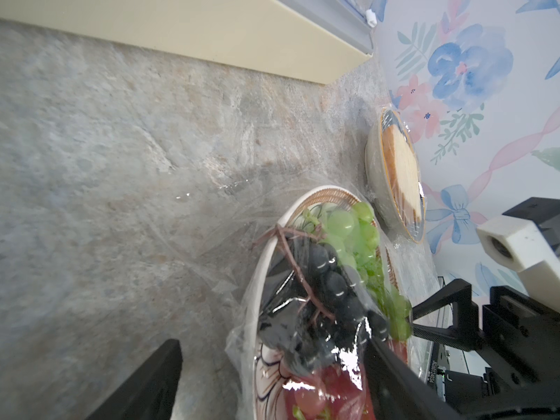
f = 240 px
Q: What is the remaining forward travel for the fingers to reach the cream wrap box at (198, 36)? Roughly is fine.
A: Approximately 96 mm.
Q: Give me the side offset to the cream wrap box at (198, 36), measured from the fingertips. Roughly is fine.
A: Something like 42 mm left.
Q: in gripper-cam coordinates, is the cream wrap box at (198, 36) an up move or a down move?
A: Up in the wrist-cam view.
